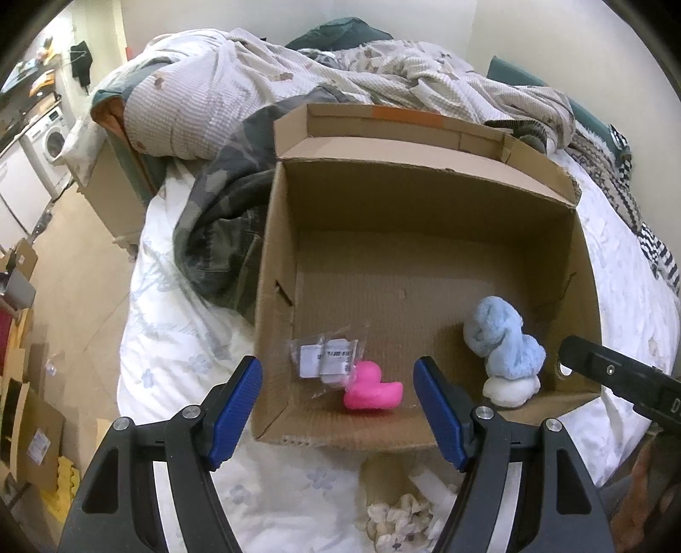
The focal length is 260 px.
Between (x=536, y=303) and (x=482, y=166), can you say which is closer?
(x=482, y=166)

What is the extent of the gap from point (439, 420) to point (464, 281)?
0.207 metres

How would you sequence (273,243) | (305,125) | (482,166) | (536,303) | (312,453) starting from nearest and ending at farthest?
(273,243) → (312,453) → (482,166) → (536,303) → (305,125)

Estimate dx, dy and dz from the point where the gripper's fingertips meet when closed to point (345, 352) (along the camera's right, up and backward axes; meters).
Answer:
(0.007, -0.016, -0.078)

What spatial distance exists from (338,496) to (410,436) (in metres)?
0.098

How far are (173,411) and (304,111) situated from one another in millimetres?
364

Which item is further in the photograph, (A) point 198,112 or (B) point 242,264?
(A) point 198,112

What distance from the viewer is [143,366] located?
0.216 metres

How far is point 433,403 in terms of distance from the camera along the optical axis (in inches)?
3.41

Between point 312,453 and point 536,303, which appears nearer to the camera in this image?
point 312,453

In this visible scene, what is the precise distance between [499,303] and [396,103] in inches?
16.72

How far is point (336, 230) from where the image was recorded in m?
0.265

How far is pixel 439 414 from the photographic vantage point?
80 millimetres

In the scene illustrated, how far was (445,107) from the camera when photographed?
0.341m

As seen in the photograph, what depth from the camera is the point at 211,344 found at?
0.746 feet

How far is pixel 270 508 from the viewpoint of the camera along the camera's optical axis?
0.158m

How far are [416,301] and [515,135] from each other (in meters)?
0.291

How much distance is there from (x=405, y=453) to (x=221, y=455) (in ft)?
0.590

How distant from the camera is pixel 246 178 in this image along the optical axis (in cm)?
26.7

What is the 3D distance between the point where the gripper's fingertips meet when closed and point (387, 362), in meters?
0.113

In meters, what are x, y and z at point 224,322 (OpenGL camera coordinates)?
(-0.115, -0.033, -0.248)

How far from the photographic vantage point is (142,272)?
0.282m

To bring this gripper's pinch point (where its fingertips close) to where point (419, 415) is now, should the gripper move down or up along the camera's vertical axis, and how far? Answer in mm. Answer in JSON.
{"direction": "down", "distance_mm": 68}

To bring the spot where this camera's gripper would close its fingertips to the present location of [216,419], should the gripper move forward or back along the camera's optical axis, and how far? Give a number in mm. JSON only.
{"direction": "back", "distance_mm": 61}

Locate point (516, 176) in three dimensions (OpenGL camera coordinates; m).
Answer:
(0.186, 0.117, -0.208)

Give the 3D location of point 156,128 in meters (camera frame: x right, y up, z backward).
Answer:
(-0.280, 0.250, -0.276)

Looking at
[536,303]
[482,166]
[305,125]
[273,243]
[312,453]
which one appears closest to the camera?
[273,243]
